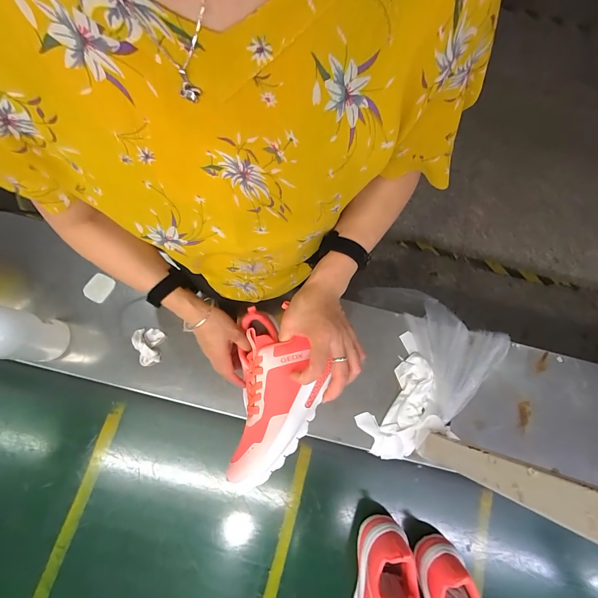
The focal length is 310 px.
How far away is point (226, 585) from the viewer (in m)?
0.514

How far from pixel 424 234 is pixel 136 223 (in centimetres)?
142.4

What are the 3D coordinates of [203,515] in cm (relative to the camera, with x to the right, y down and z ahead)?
(-16.5, 37.6, 53.1)

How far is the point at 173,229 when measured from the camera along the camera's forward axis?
278 millimetres

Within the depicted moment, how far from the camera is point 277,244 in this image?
1.027ft

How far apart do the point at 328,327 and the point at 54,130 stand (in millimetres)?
289

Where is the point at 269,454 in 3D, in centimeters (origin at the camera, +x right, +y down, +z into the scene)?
(-3.2, 17.1, 33.6)

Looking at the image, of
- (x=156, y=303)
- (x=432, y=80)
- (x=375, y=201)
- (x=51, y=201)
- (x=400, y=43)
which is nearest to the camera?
(x=400, y=43)

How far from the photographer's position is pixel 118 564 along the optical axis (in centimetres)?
51.4

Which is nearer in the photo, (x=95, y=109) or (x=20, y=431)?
(x=95, y=109)

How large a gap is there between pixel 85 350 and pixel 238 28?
60.4cm

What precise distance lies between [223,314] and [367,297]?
0.434 meters

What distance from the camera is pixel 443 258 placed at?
4.688 feet

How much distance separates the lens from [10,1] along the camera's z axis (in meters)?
0.156

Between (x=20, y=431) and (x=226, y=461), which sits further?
(x=20, y=431)

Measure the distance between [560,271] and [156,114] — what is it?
1768 millimetres

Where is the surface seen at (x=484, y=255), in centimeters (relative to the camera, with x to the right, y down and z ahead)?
(87.0, -20.3, 143.5)

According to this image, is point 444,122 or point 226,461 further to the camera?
point 226,461

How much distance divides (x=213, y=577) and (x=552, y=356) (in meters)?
0.759

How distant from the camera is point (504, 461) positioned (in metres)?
0.356

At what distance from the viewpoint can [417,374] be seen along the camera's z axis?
58.1 cm

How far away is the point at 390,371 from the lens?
1.952 feet

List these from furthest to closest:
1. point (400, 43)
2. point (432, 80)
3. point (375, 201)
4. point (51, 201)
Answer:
point (375, 201) → point (51, 201) → point (432, 80) → point (400, 43)
